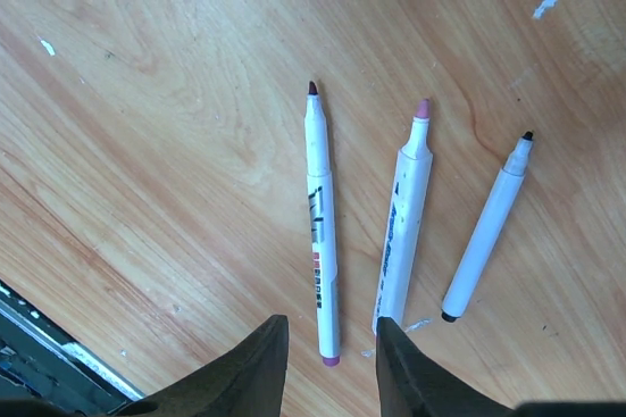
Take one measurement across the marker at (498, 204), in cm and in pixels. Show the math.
Actual span ≈ 8.4 cm
Opposite edges: (448, 320), (530, 132)
Span in the image = √((530 - 448)² + (320 - 132)²) = 205 px
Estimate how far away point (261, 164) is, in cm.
18.1
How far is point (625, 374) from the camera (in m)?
0.205
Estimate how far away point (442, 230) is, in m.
0.182
